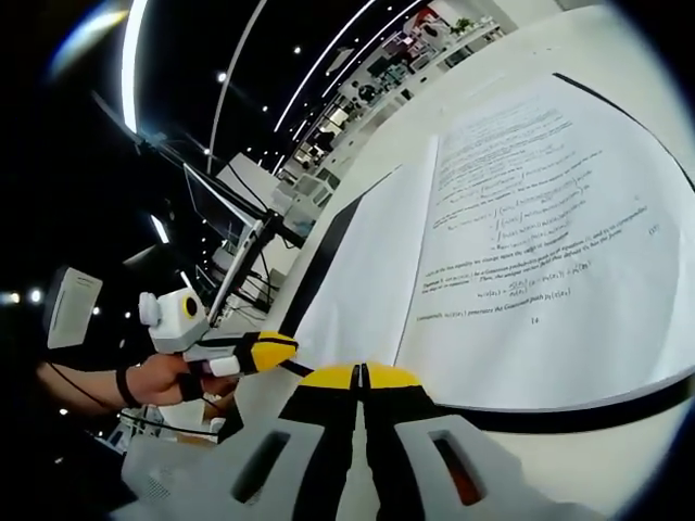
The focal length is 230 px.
**Work out how far the printed page at pixel column 543, row 240 is from the camera's viewpoint. I need it in m. Leave out the unit.**
0.08

**the camera and pixel column 337, row 128 less than 12 m apart?**
yes

**Work out how far pixel column 311, row 73 is from the camera's viewpoint. I need it in m. Leave out the unit.**
3.82

